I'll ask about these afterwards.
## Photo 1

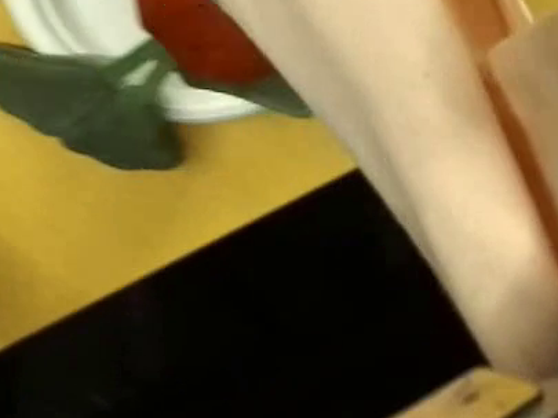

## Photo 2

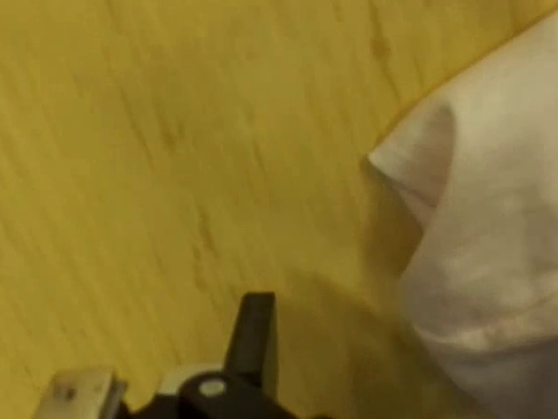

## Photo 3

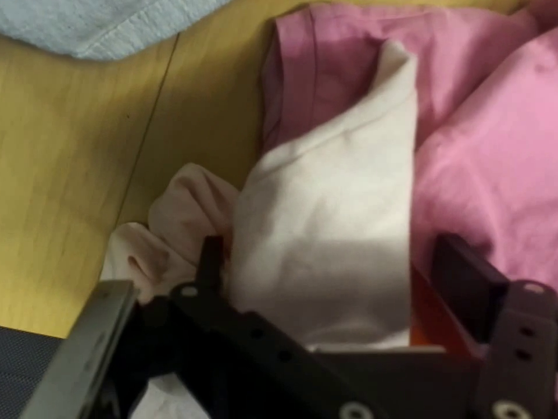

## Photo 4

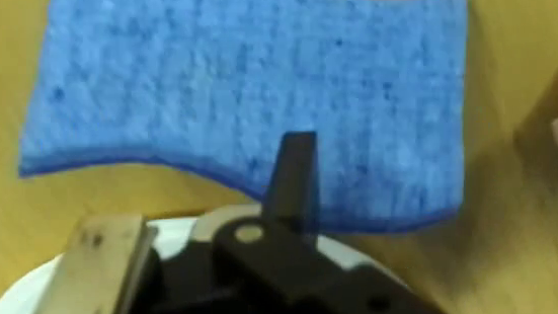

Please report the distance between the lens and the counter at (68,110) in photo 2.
Roughly 0.188 m from the viewpoint.
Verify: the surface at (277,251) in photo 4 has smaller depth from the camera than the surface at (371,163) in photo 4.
Yes.
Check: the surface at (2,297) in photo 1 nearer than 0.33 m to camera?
No.
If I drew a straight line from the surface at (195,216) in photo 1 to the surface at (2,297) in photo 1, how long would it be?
About 0.141 m.
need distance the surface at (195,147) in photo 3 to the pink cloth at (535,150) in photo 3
Somewhere around 0.148 m.
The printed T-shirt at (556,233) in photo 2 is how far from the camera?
Around 0.167 m.
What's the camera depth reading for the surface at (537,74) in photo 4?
That's 0.219 m.
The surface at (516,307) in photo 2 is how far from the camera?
Roughly 0.178 m from the viewpoint.
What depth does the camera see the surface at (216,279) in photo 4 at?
About 0.117 m from the camera.
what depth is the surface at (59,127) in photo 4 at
The depth is 0.187 m.
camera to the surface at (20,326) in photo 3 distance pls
I'd estimate 0.280 m.
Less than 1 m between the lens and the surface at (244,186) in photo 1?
Yes.
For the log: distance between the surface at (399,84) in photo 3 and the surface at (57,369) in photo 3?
About 0.122 m, straight-line.
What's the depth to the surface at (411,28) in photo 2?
It's roughly 0.167 m from the lens.
